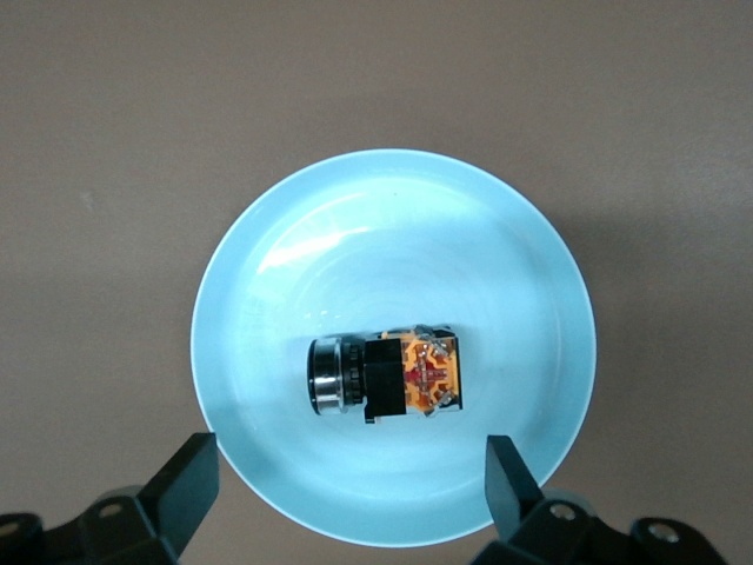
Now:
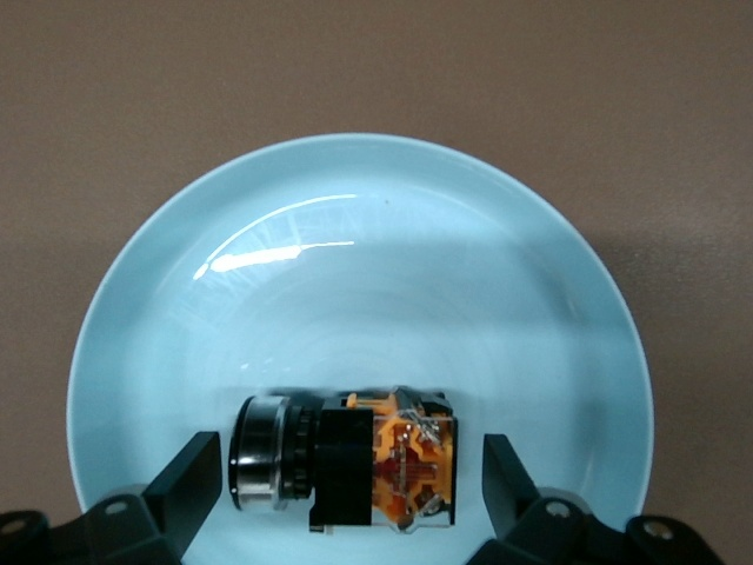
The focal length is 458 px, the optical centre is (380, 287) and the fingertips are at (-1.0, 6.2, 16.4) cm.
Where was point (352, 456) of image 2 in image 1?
[389, 369]
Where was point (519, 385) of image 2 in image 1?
[502, 317]
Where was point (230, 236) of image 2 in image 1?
[285, 230]
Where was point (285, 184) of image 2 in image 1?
[322, 189]
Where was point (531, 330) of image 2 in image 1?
[507, 277]
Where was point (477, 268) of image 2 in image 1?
[465, 235]
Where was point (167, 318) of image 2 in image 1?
[247, 294]
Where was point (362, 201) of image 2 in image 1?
[378, 195]
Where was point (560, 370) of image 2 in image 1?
[531, 305]
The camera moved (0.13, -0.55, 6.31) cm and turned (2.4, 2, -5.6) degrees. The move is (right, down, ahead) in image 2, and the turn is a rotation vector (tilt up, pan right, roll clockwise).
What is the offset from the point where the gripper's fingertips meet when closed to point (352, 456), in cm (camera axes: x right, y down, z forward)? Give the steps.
In image 1: (389, 369)
Lens distortion: small
Without the rotation = (389, 369) rotated by (-2.4, -2, 5.6) degrees = (364, 389)
Disparity in y = 389 - 456 = -67 px
Pixels from centre = 389 - 287 = 102 px
Depth = (focal length × move down - pixels from centre × move ahead) / disparity = (458 × (-0.55) - 102 × 6.31) / (-67) = (-251.9 - 643.62) / (-67) = -895.52 / (-67) = 13.4 cm
Right of the camera = (x - centre x) × depth / focal length = (352 - 380) × 13.4 / 458 = -0.8 cm
Down from the camera = (y - centre y) × depth / focal length = (456 - 287) × 13.4 / 458 = 4.9 cm
Offset = (right, down, depth) - fingertips = (-0.8, 4.9, 13.4) - (-1.0, 6.2, 16.4) = (0.2, -1.3, -3.0) cm
Between the fingers? maybe
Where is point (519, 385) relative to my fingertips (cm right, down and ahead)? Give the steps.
In image 1: (502, 317)
Lens distortion: small
Without the rotation = (502, 317) rotated by (-2.4, -2, 5.6) degrees = (481, 347)
Disparity in x = 481 - 519 = -38 px
Pixels from centre = 481 - 380 = 101 px
Depth = (focal length × move right - pixels from centre × move ahead) / disparity = (458 × 0.13 - 101 × 6.31) / (-38) = (59.54 - 637.31) / (-38) = -577.77 / (-38) = 15.2 cm
Right of the camera = (x - centre x) × depth / focal length = (519 - 380) × 15.2 / 458 = 4.6 cm
Down from the camera = (y - centre y) × depth / focal length = (385 - 287) × 15.2 / 458 = 3.3 cm
Offset = (right, down, depth) - fingertips = (4.6, 3.3, 15.2) - (-1.0, 6.2, 16.4) = (5.6, -2.9, -1.2) cm
Between the fingers? no
